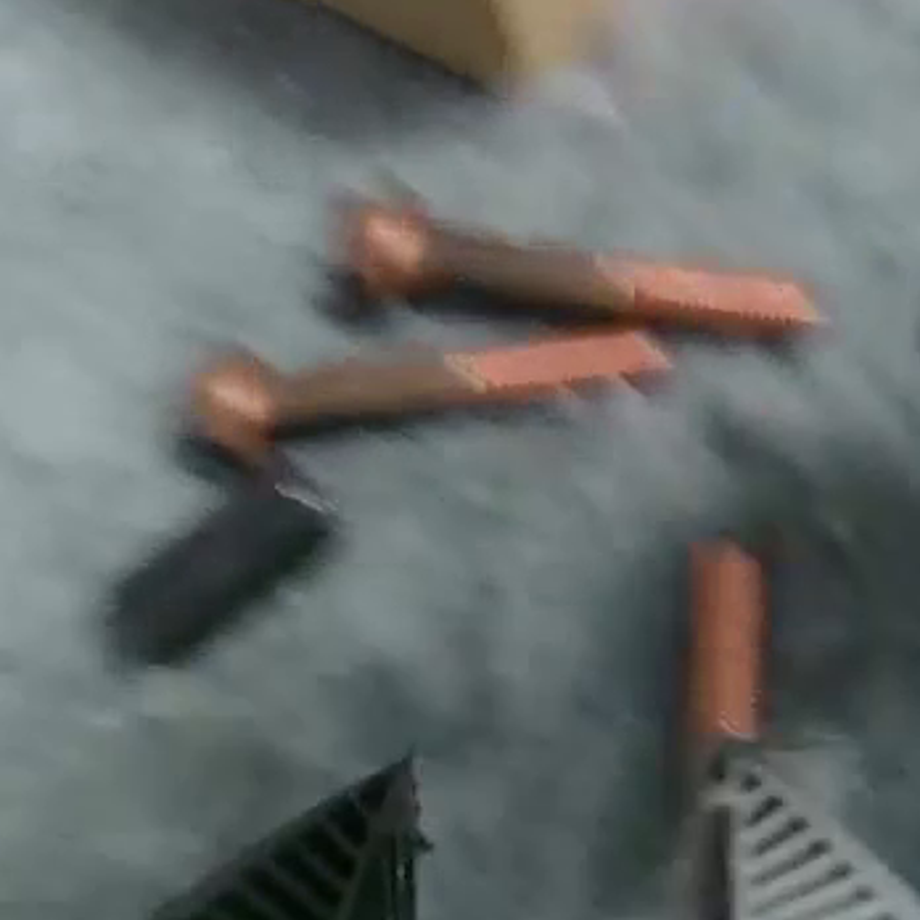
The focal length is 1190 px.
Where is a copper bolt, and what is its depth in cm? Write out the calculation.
Pixel: (400, 255)
Endpoints: (341, 245), (804, 292)
Size in the image = √((804 − 341)² + (292 − 245)²) = 465 px
Real size ≈ 7.2 cm
Depth = focal length × real size ÷ size in the image = 1190 × 7.2 ÷ 465 = 18.4 cm
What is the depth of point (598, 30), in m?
0.196
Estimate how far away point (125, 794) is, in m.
0.189
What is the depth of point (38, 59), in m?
0.246
